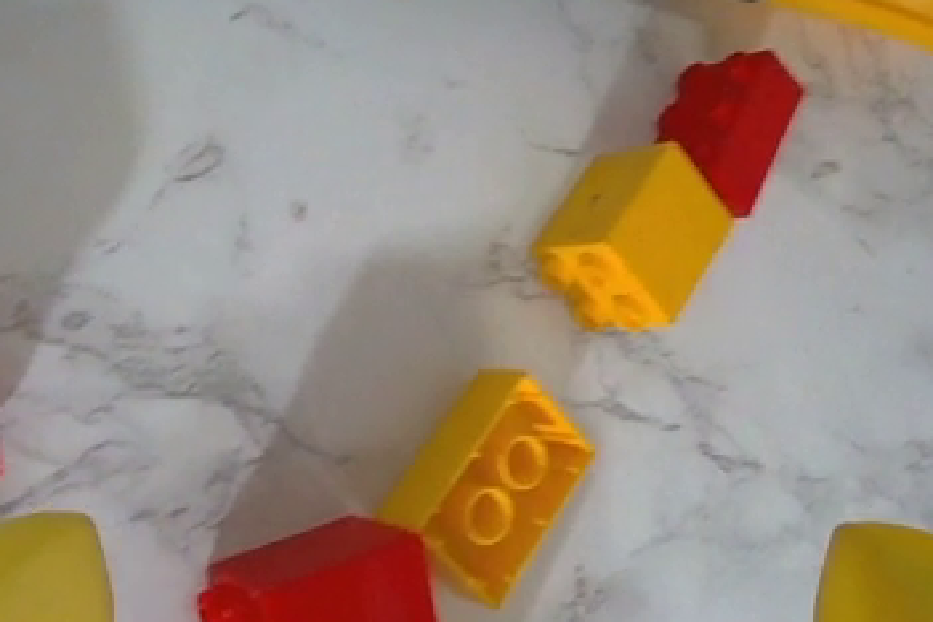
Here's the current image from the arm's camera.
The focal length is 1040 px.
[request] Which way should the yellow lego near [644, 224] slide to get closer to the centre of the photo, right or left?
[reply] left
[request] Between the yellow lego near [644, 224] and the image centre, which has the smaller pixel x-coordinate, the object or the centre?
[reply] the centre
